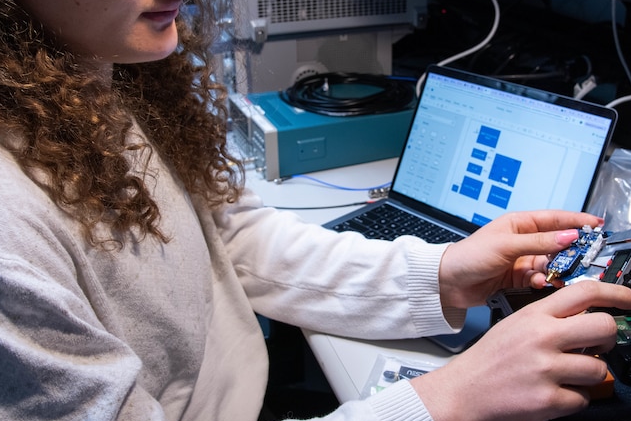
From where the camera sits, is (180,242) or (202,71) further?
(202,71)

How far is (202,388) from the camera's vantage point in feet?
2.96

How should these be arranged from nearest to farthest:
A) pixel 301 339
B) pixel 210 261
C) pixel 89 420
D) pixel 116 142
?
pixel 89 420 → pixel 116 142 → pixel 210 261 → pixel 301 339

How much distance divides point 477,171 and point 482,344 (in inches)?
20.1

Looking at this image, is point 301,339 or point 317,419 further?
point 301,339

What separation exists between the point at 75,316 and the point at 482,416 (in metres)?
0.39

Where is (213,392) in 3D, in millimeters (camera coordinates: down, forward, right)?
(236, 918, -131)

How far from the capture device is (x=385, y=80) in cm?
156

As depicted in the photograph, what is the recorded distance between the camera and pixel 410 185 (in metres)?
1.25

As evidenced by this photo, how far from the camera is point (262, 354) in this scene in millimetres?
1012

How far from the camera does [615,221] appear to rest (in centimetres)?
109

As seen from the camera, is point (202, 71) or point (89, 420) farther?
point (202, 71)

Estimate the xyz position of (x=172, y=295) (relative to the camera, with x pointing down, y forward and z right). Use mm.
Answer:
(98, 817, -166)

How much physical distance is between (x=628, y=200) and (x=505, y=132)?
23 centimetres

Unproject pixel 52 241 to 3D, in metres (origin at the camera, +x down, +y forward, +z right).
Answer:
(0.03, 0.66, -0.25)

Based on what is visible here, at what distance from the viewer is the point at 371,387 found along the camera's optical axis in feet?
2.80

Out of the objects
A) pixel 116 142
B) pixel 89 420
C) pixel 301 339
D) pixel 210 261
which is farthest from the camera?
pixel 301 339

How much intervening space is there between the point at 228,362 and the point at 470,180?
51 centimetres

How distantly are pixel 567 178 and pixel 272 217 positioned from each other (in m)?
0.46

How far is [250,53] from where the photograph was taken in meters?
1.60

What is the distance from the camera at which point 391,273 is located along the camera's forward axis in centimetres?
93

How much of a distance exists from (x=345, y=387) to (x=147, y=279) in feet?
0.92

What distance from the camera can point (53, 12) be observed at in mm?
686
